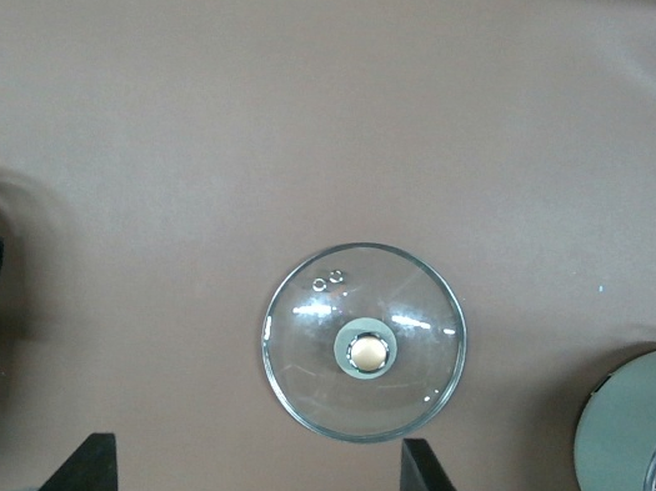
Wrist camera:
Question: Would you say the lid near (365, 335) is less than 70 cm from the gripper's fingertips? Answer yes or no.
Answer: yes

